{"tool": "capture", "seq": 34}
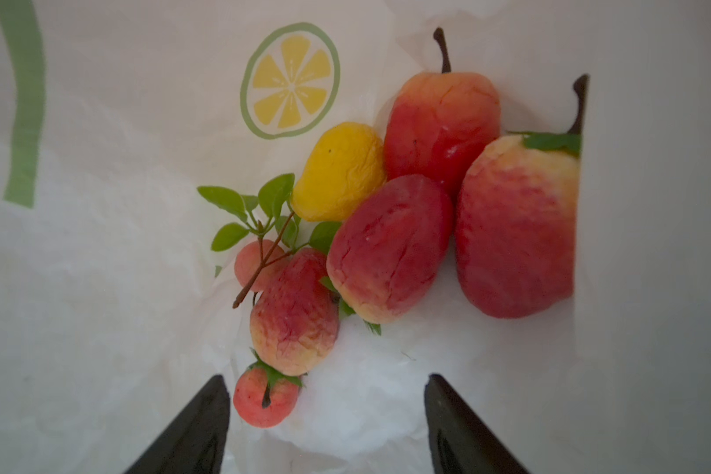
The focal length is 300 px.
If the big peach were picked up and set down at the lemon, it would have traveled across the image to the left.
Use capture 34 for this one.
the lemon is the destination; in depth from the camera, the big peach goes farther
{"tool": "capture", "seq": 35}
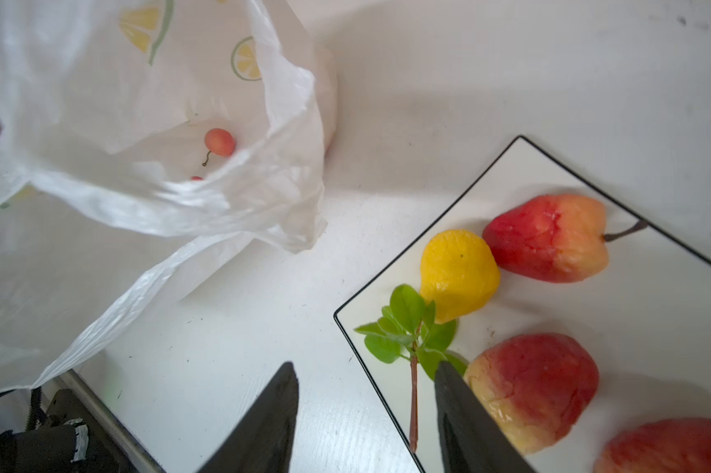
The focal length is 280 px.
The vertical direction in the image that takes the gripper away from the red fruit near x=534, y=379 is up.
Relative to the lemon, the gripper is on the left.
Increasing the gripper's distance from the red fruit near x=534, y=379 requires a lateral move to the left.
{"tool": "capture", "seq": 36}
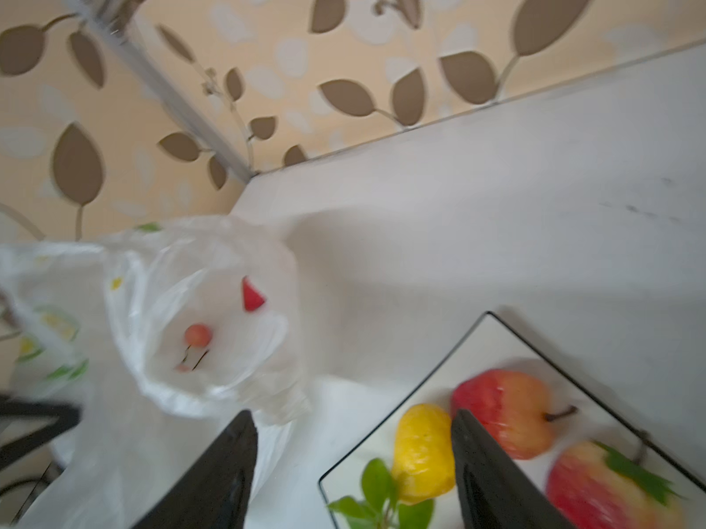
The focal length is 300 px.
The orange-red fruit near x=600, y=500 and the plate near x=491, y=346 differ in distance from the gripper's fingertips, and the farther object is the plate.
